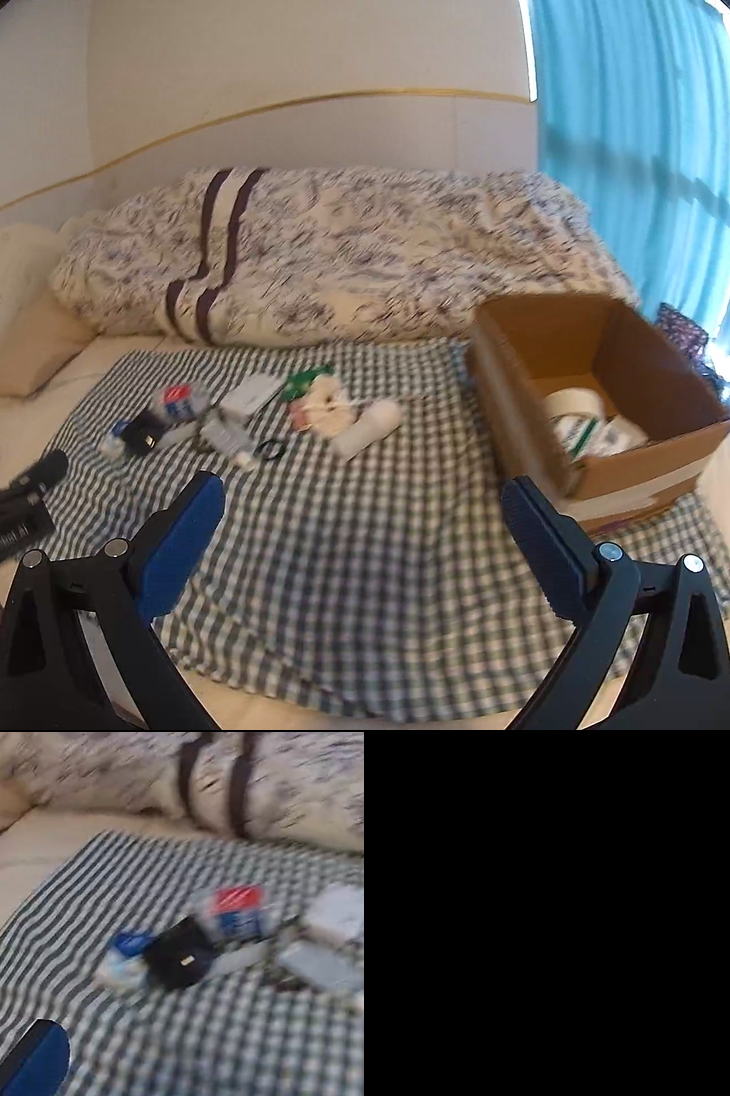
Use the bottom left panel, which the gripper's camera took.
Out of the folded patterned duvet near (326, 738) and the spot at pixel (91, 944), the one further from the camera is the folded patterned duvet near (326, 738).
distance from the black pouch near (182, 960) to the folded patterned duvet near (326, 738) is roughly 52.4 cm
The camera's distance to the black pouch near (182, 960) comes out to 41.7 cm.
